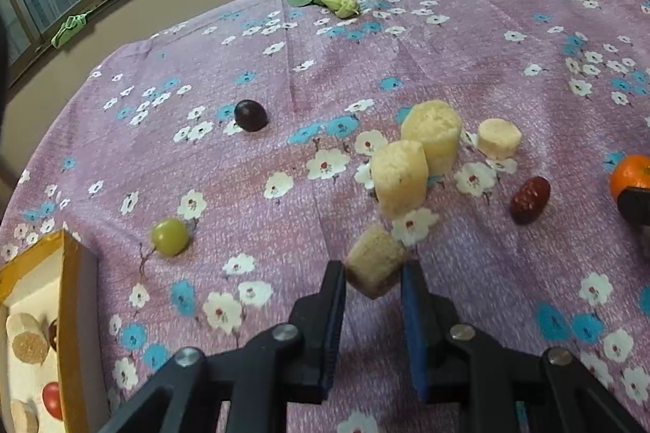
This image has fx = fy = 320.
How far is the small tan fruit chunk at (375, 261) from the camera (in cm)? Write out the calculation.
Physical span ~ 2.5 cm
Edges: (354, 287), (395, 239)
Span in pixels = sqrt((395 - 354)**2 + (287 - 239)**2) = 63 px
Distance from the camera = focal length * physical span / span in pixels = 320 * 2.5 / 63 = 12.7 cm
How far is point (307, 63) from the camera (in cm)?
29.1
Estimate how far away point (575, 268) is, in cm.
14.3
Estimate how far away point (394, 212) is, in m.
0.17
